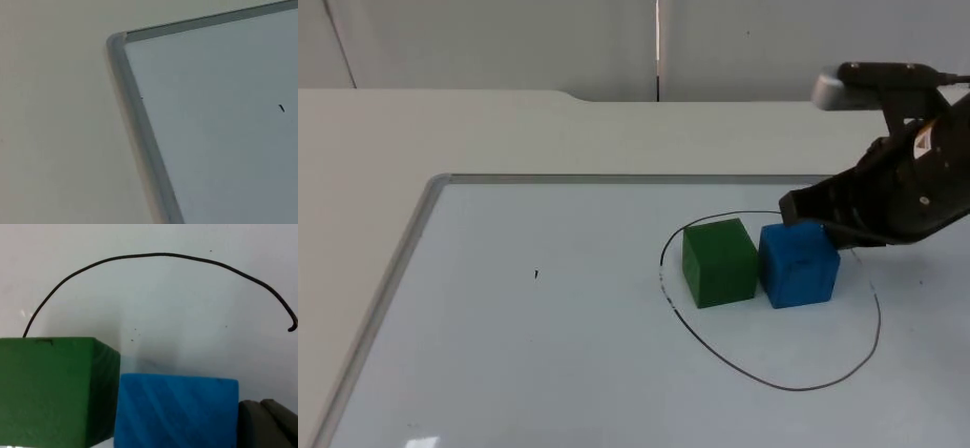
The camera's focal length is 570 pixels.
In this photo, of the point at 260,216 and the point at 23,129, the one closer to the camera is the point at 260,216.
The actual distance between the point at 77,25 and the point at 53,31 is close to 2.5 cm.
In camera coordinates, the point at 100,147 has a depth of 50.5 cm.
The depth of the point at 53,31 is 62.2 cm.
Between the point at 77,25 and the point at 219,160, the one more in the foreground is the point at 219,160.
